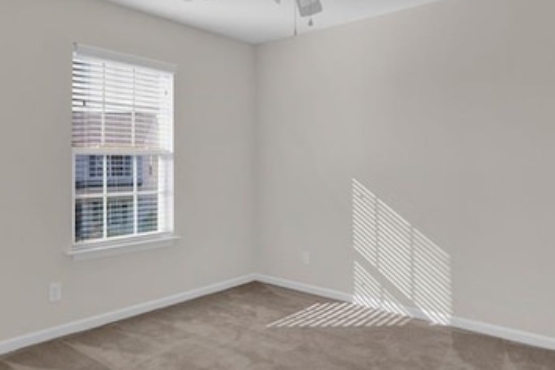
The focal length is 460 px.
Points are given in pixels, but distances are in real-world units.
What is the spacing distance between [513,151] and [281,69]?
7.98ft

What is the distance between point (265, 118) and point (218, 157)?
0.71 meters

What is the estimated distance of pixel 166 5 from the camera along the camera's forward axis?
3.79m

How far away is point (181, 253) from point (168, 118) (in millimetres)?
1281

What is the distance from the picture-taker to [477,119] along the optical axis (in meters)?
3.61

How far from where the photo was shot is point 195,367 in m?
3.00

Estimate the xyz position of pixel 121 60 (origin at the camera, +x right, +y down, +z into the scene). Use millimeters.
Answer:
(-1312, -1048, 3816)

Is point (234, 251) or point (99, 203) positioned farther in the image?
point (234, 251)

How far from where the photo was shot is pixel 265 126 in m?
5.02

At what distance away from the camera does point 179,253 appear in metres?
4.39

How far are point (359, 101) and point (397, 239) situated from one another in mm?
1305

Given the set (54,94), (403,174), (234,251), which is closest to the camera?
(54,94)

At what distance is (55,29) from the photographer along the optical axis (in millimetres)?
3384

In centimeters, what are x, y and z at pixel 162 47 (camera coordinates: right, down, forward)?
(-105, -125, 413)

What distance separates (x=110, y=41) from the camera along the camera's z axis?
147 inches

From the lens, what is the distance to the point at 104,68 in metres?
3.76

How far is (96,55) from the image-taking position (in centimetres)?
365

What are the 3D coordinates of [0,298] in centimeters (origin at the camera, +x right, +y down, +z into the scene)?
(-190, 77, 316)

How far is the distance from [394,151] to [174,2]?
7.38ft

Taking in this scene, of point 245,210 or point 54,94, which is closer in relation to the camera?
point 54,94

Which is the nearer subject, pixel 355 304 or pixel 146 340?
pixel 146 340

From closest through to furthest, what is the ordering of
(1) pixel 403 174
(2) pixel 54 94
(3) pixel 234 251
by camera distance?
(2) pixel 54 94 → (1) pixel 403 174 → (3) pixel 234 251

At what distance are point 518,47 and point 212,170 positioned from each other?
9.47 ft
